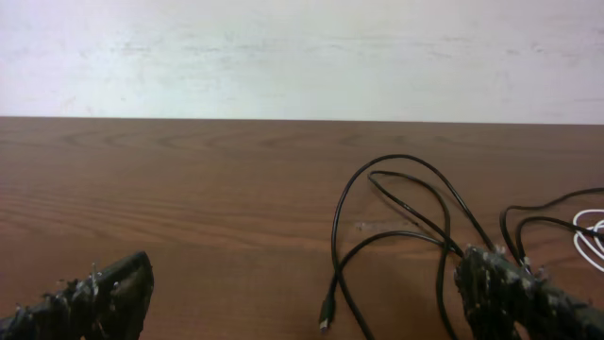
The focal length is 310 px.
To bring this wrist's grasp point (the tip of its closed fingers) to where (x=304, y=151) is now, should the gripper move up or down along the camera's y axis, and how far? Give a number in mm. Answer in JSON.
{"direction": "up", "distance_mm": 63}

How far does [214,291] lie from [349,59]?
0.440 metres

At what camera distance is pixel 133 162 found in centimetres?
49.3

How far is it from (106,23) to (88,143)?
0.739ft

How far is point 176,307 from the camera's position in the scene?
0.884ft

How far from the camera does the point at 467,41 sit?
0.511m

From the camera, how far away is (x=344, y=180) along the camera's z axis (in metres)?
0.428

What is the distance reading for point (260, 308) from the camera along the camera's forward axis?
0.875 ft

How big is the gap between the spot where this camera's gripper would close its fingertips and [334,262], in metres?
0.220

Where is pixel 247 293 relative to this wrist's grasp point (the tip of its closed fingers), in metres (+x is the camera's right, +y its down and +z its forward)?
(-0.047, 0.079, 0.185)

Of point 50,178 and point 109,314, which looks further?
point 50,178

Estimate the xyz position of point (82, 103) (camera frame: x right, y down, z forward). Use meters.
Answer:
(-0.468, -0.141, 0.655)

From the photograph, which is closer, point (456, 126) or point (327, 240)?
point (327, 240)

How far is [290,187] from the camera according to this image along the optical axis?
0.419 meters

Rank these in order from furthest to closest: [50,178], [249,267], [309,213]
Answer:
[50,178]
[309,213]
[249,267]

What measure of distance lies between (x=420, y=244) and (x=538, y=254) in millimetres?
115

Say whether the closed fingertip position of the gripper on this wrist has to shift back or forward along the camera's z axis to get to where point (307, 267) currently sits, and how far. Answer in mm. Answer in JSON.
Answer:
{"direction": "forward", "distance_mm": 208}

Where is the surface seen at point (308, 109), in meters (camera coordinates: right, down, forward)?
(0.017, -0.117, 0.602)

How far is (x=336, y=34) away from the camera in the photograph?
20.84 inches

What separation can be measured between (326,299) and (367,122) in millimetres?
402

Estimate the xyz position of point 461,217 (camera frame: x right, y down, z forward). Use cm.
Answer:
(19.1, 5.8, 35.9)

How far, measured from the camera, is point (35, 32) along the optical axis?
23.18 inches

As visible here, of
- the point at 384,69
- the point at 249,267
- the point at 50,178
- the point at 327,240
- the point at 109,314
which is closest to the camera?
the point at 109,314

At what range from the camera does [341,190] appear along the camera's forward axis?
0.411 meters

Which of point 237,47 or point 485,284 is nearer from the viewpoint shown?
point 485,284

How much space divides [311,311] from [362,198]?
17.1 cm

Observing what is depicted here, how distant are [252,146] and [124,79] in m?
0.324
